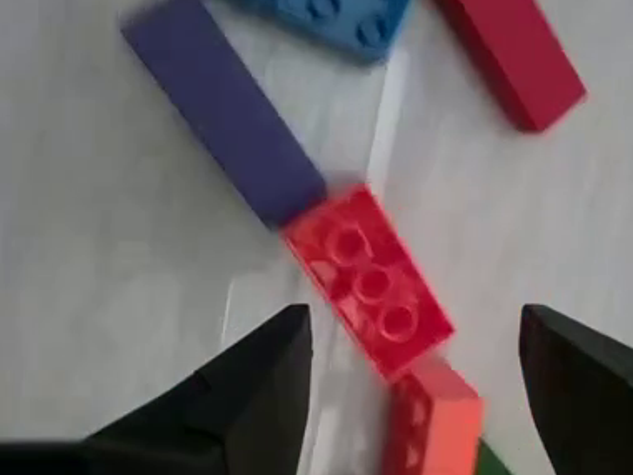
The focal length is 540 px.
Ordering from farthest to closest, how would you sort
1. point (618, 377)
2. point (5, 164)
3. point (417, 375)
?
point (417, 375) → point (5, 164) → point (618, 377)

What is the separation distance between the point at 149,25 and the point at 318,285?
0.09 m

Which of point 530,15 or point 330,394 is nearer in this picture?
point 530,15

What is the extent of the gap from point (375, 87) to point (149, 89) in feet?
0.25

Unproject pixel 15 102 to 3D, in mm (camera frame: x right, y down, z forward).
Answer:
(-91, -41, 173)

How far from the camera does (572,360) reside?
0.265ft

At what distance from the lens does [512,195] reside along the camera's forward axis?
20.6 cm

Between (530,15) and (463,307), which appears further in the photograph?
(463,307)

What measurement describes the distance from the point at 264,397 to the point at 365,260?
10.3cm

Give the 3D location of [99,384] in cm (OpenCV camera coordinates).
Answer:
(-7.4, 5.0, 19.1)

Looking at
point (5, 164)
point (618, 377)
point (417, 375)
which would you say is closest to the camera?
point (618, 377)

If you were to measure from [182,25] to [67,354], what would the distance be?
0.371 ft

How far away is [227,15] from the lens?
0.586 ft

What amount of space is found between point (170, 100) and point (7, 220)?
0.208 feet

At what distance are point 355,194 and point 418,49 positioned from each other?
0.204 feet

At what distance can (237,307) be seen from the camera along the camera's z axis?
0.20 metres

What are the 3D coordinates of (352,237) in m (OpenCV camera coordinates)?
(0.012, 0.000, 0.173)

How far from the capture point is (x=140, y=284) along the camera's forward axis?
7.41 inches

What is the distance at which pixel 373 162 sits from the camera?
0.20 meters

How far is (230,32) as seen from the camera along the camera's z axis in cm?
18.0

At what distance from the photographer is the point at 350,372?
0.21 metres

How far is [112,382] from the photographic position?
19.2 centimetres
